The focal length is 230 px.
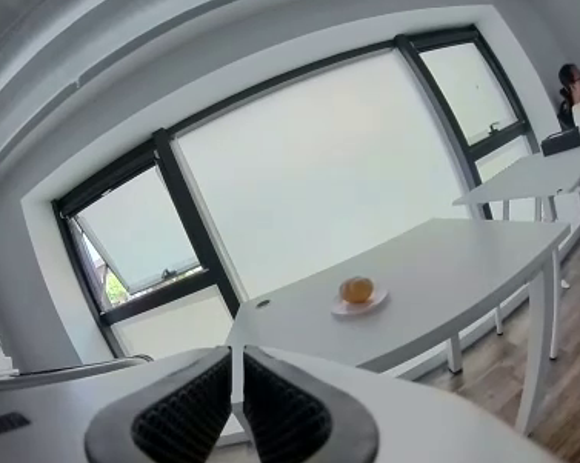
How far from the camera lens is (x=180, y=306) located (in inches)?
48.60

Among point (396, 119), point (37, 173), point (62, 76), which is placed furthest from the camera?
point (396, 119)

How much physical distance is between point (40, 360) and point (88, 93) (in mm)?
1645

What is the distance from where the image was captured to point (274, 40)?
0.897m

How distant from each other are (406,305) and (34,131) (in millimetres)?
1703

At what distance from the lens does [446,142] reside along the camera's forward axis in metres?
1.341

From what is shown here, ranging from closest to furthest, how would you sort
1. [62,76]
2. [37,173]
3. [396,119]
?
[62,76]
[37,173]
[396,119]

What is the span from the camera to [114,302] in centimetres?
129.1

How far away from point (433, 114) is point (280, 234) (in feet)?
4.045

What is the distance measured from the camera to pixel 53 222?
98.9cm

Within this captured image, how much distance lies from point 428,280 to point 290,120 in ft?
3.596

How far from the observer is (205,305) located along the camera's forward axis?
4.102 ft

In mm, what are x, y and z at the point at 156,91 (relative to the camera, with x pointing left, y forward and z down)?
(588, 847, -656)

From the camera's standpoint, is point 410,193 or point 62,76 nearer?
point 62,76

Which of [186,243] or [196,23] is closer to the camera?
[196,23]

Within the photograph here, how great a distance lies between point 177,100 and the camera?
93.7 centimetres

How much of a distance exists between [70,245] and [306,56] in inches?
72.26

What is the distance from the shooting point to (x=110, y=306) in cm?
120.0

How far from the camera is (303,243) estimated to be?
130.9cm

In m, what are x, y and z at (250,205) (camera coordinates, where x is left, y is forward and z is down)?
(0.218, 1.266, -0.146)

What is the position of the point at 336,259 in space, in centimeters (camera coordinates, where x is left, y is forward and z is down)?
(-26.3, 133.4, 15.6)

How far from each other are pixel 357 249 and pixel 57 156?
174.1 centimetres
